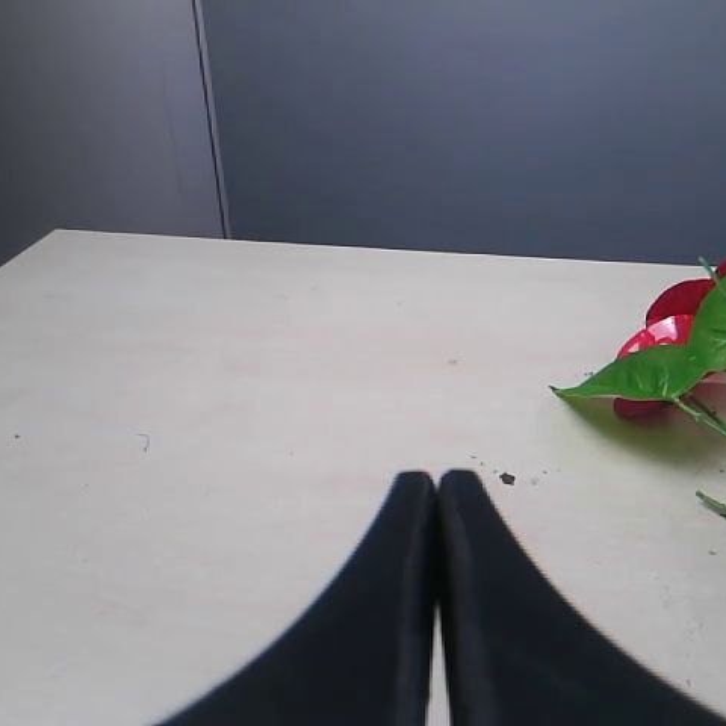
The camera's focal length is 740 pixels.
To line up with the flower at pixel <669, 318>, the gripper must shift right.
Relative to the camera, the flower at pixel <669, 318> sits at a depth of 19.2 inches.
